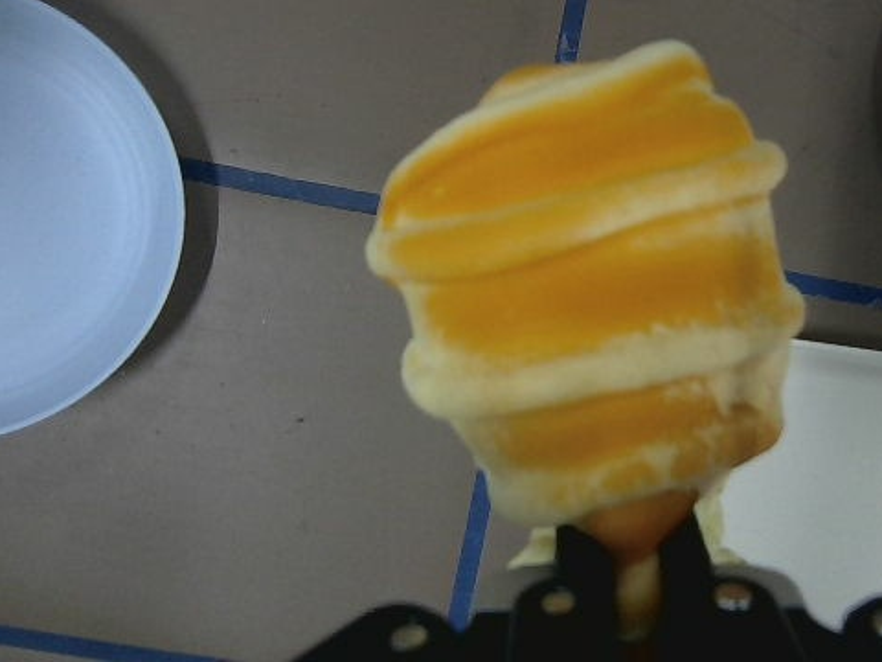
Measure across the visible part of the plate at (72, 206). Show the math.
Actual size: about 17.1 cm
Opposite edges: (74, 21), (74, 401)
Apparent size = 401 - 21 = 380 px
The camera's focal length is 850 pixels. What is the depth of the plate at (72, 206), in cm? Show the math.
Depth = focal length * actual size / apparent size = 850 * 17.1 / 380 = 38.3 cm
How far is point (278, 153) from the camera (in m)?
0.41
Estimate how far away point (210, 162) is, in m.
0.40
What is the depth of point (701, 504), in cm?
13.8
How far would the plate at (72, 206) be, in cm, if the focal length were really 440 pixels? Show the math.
Depth = focal length * actual size / apparent size = 440 * 17.1 / 380 = 19.8 cm
